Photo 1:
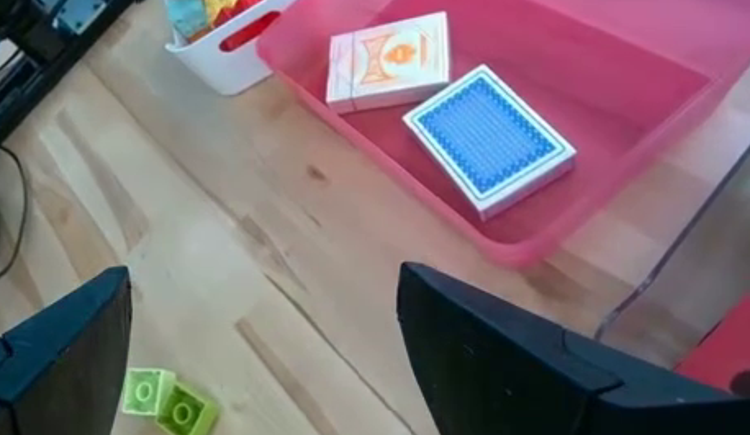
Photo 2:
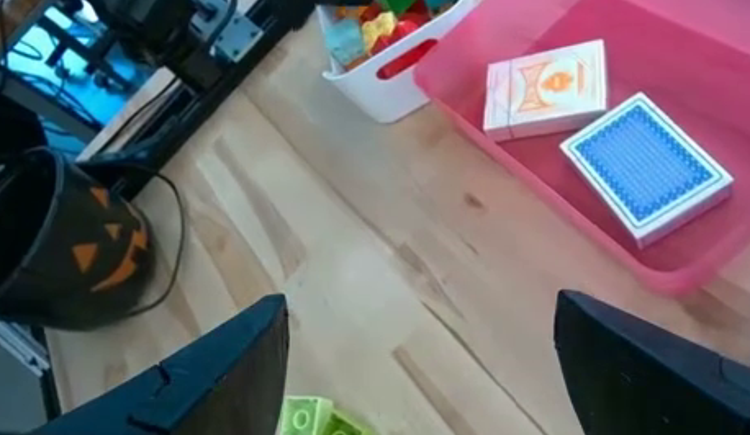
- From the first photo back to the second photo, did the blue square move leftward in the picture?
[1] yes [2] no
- [2]
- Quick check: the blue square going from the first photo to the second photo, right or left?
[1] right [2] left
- [1]
